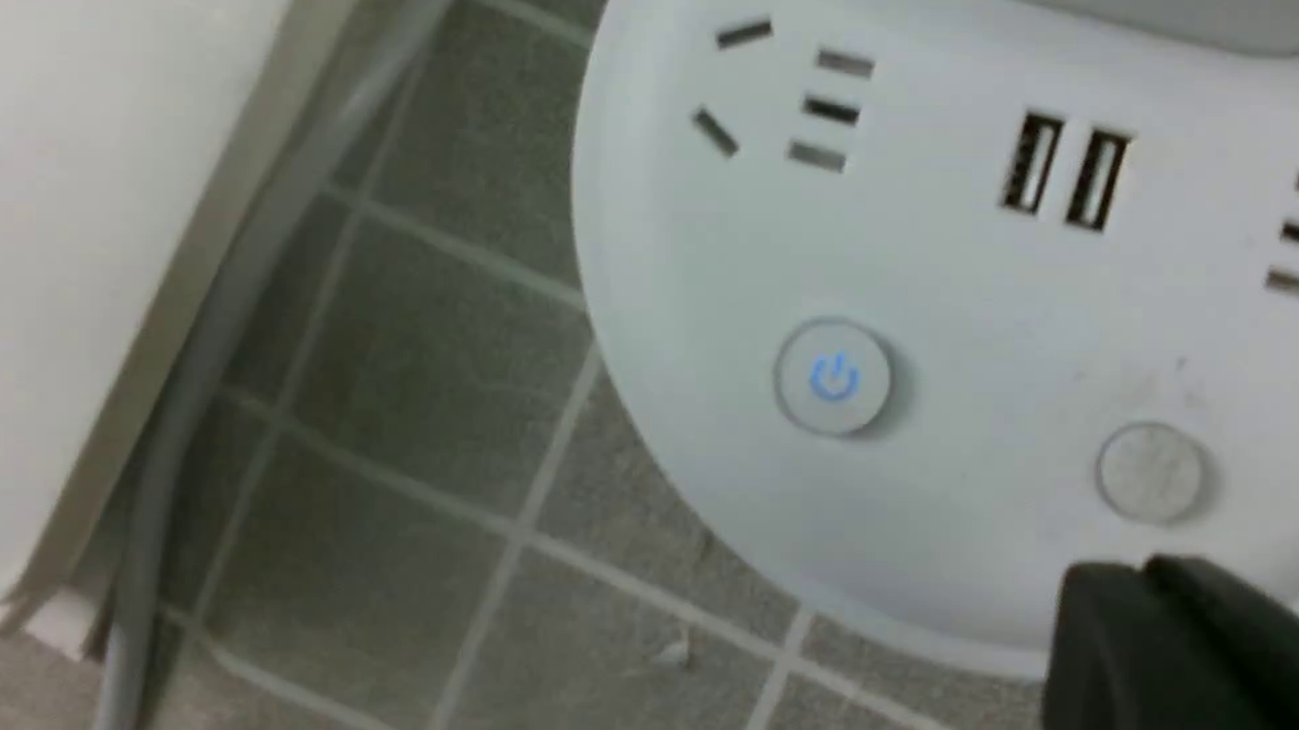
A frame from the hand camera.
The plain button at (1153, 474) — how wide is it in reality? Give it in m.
I'd estimate 0.014 m.
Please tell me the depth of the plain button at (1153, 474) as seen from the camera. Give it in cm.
Looks like 15.7 cm.
